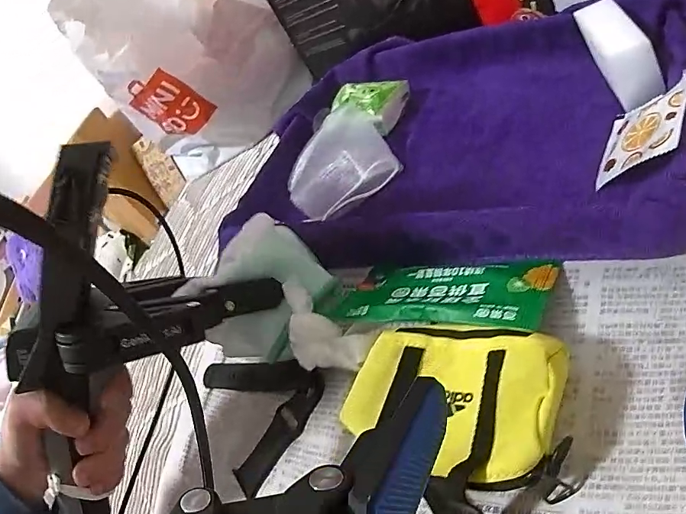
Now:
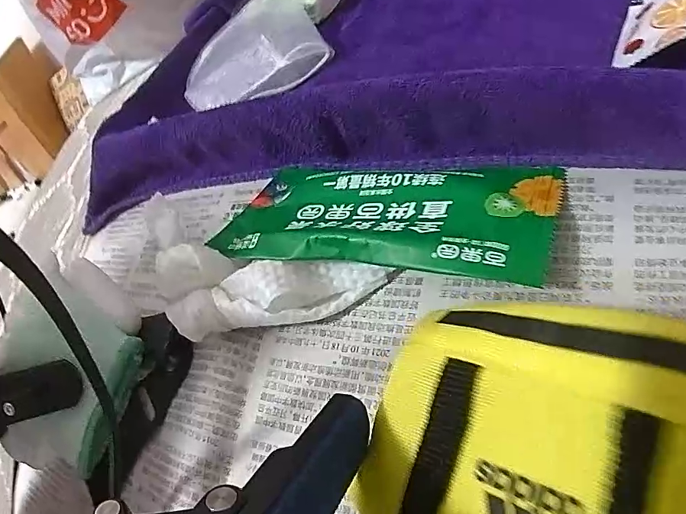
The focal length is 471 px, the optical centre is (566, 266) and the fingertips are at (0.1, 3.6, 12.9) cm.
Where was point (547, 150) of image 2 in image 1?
[548, 251]
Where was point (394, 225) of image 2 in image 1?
[453, 299]
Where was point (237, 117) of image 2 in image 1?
[339, 230]
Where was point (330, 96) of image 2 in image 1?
[403, 223]
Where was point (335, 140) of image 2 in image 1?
[410, 244]
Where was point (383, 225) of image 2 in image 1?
[446, 299]
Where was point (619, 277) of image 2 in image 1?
[588, 336]
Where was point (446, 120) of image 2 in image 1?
[482, 238]
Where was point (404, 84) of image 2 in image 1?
[452, 216]
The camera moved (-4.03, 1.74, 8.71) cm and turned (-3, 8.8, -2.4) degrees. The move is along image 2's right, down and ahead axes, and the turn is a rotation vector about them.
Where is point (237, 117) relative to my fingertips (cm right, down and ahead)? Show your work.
Match in image 1: (339, 230)
Lens distortion: too large to triangulate
Depth by eye: about 14.5 cm
Right of the camera: about -13.0 cm
Down from the camera: about -5.9 cm
From the fingertips = (right, down, depth) - fingertips = (-13.0, -5.9, 14.5) - (0.1, 3.6, 12.9) = (-13.1, -9.5, 1.6) cm
Between the fingers? no
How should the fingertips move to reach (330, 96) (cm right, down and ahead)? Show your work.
Match in image 1: (403, 223)
Lens distortion: too large to triangulate
Depth by eye: about 13.9 cm
Right of the camera: about -8.1 cm
Down from the camera: about -5.8 cm
From the fingertips = (right, down, depth) - fingertips = (-8.1, -5.8, 13.9) - (0.1, 3.6, 12.9) = (-8.2, -9.4, 1.0) cm
Between the fingers? no
